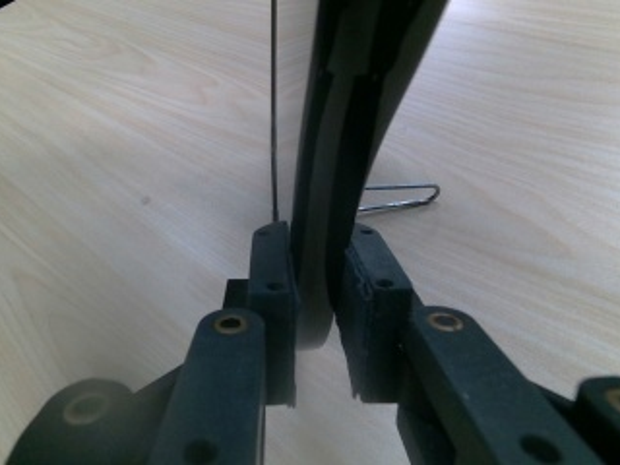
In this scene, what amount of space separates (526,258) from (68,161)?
0.28 m

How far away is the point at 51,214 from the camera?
248 millimetres

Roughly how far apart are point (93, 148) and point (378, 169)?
19.6 centimetres

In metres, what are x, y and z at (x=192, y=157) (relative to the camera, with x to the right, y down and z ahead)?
(-0.075, -0.048, 0.265)

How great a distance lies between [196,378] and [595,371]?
0.17m

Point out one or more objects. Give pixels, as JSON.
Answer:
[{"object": "bent wire clip", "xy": [402, 198]}]

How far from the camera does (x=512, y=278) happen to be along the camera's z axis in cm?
19.4

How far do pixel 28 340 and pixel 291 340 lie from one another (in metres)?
0.18

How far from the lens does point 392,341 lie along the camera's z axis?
0.262ft

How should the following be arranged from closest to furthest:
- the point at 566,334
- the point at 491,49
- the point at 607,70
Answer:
1. the point at 566,334
2. the point at 607,70
3. the point at 491,49

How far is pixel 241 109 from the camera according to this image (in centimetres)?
28.9

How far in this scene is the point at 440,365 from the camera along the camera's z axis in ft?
0.21

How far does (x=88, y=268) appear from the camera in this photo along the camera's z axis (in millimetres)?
220

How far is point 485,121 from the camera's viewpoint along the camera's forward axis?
256mm

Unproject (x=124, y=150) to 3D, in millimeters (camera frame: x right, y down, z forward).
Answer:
(-126, -56, 277)

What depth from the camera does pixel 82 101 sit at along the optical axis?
1.048 ft

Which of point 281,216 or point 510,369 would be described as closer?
point 510,369

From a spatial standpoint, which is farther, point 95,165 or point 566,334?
point 95,165
